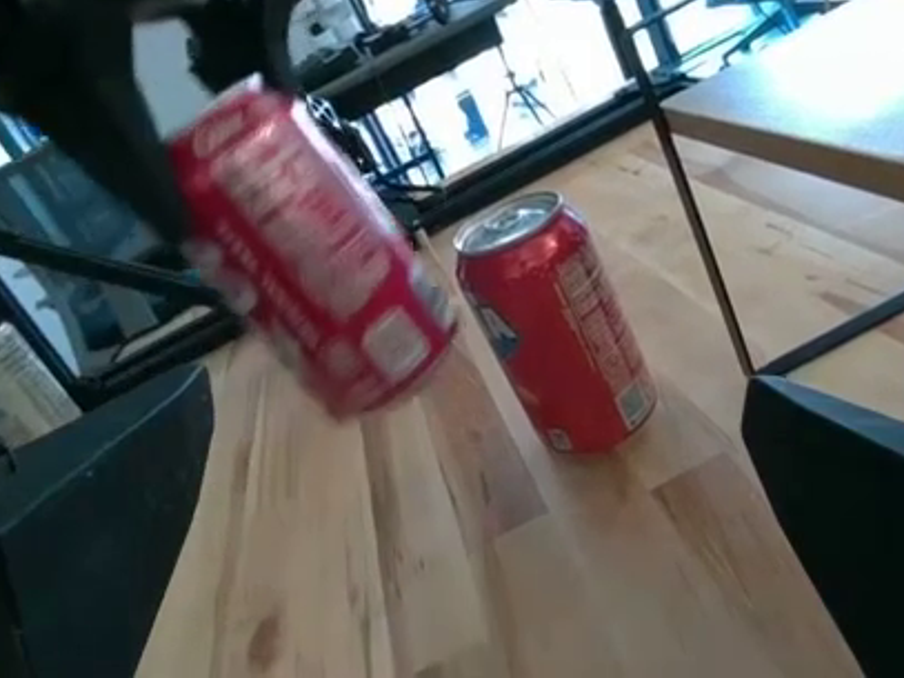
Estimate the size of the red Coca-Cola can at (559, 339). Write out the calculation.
Real size ≈ 12.9 cm
Edges: (502, 205), (606, 448)
Size in the image = sqrt((606 - 502)^2 + (448 - 205)^2) = 264 px
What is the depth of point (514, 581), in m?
0.316
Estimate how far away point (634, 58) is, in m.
0.297
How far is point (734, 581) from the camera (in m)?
0.268
